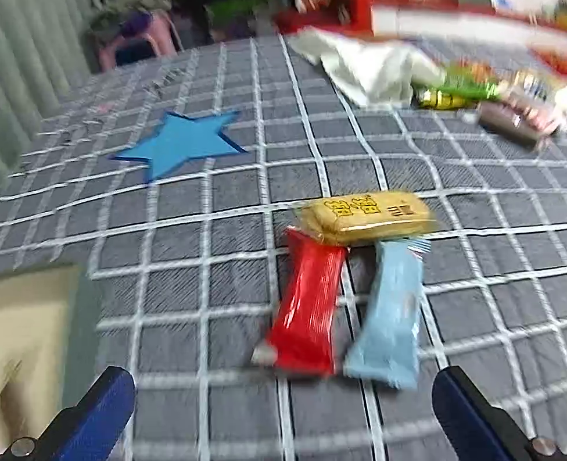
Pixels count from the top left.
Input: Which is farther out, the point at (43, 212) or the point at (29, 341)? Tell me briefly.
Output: The point at (43, 212), by depth.
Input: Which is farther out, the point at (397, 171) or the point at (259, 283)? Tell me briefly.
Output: The point at (397, 171), by depth.
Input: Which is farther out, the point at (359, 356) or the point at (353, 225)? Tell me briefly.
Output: The point at (353, 225), by depth.
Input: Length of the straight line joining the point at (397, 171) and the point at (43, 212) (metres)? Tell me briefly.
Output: 0.305 metres or so.
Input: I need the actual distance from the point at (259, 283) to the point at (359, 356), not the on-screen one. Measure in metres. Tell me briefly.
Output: Close to 0.074 metres.
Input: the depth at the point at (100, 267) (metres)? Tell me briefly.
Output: 0.225 metres.
